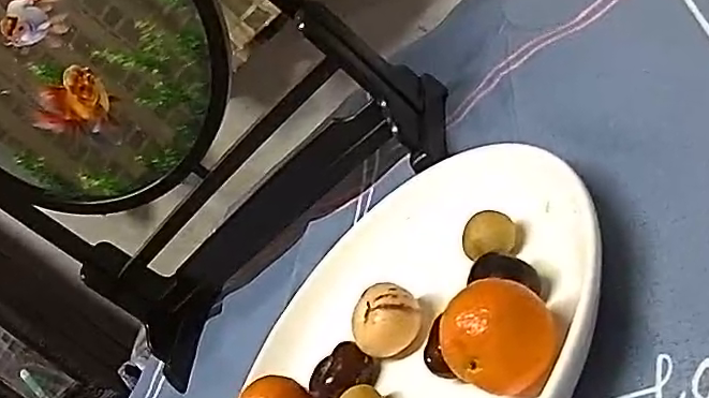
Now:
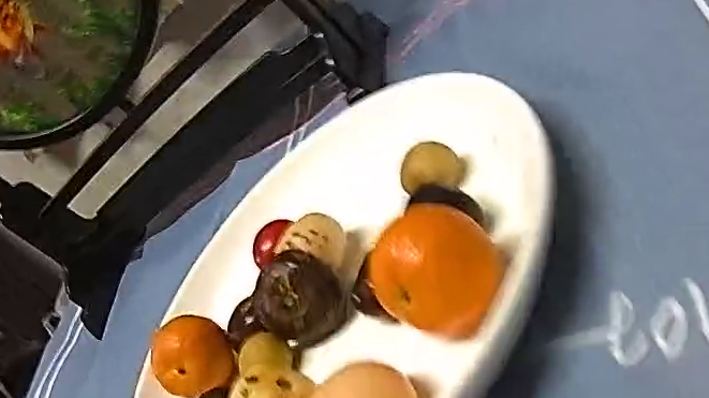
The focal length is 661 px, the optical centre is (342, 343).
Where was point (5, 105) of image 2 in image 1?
[84, 171]
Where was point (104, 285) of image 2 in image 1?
[185, 341]
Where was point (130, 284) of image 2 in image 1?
[210, 340]
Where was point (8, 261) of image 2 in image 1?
[85, 314]
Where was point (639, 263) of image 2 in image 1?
[678, 321]
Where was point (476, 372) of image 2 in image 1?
out of view
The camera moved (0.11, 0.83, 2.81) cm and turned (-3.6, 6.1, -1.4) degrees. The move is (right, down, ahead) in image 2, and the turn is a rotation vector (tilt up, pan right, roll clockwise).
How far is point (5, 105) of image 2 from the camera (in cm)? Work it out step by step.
Same point in image 1: (84, 171)
Lens distortion: too large to triangulate
Estimated depth ≈ 48.8 cm
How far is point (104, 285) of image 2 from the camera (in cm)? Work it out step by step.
Same point in image 1: (185, 341)
Lens distortion: too large to triangulate
Estimated depth ≈ 61.3 cm
